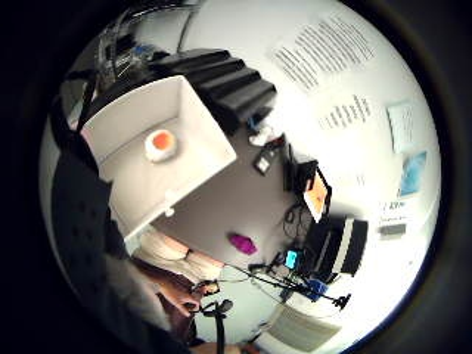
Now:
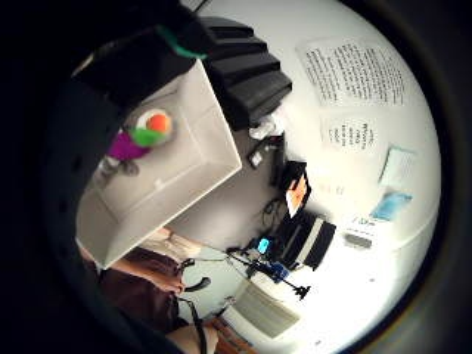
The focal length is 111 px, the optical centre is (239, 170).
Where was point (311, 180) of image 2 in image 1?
[329, 178]
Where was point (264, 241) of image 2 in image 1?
[291, 253]
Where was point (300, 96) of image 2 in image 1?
[289, 98]
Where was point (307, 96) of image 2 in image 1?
[295, 95]
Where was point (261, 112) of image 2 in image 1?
[250, 113]
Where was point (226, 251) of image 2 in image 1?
[248, 268]
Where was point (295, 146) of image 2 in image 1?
[301, 146]
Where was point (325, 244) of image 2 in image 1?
[360, 244]
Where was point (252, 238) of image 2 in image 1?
[278, 252]
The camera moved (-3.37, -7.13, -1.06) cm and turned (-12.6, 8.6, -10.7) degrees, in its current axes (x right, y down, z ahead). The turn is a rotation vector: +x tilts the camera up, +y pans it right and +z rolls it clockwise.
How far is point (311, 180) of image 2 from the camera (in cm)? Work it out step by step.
Same point in image 1: (329, 178)
Lens distortion: too large to triangulate
Depth by eye: about 77.8 cm
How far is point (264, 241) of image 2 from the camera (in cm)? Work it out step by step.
Same point in image 1: (291, 253)
Lens distortion: too large to triangulate
Depth by eye: about 65.4 cm
